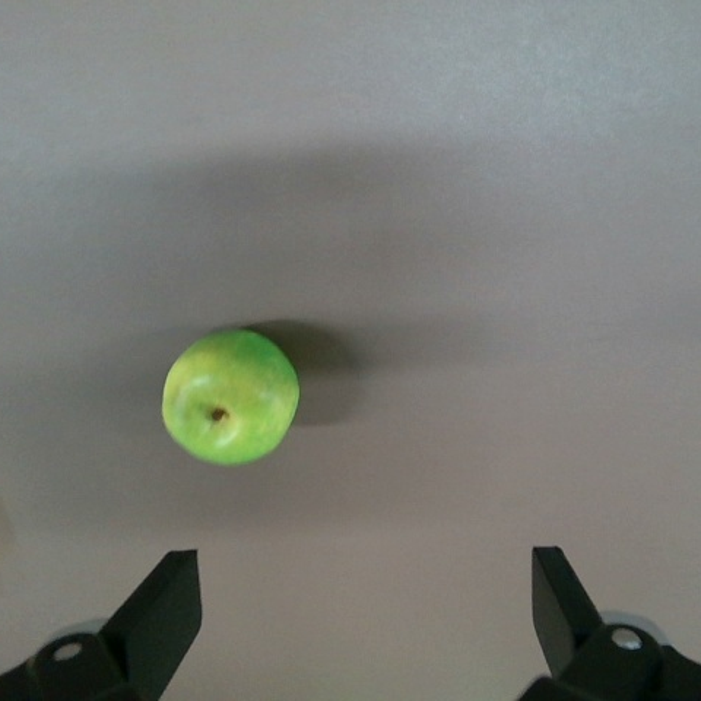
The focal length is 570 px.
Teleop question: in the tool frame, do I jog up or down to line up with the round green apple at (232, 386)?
Move the gripper up.

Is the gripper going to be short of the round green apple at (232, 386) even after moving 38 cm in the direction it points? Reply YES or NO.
NO.

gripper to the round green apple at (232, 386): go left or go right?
Left, that's it.

